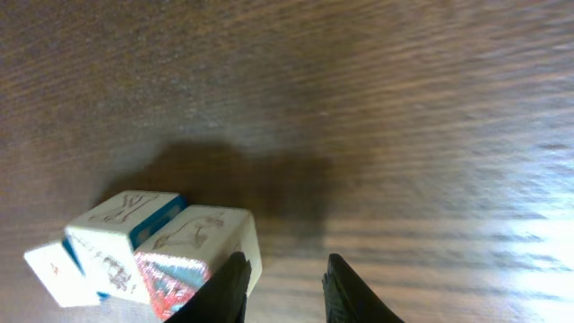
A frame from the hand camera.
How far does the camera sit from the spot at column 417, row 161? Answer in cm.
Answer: 8.5 centimeters
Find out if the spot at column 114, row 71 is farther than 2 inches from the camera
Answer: yep
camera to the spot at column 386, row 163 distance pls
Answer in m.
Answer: 0.089 meters
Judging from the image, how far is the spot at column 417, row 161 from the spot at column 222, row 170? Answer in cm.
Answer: 6.7 centimeters
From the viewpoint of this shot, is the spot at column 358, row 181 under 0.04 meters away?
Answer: nope
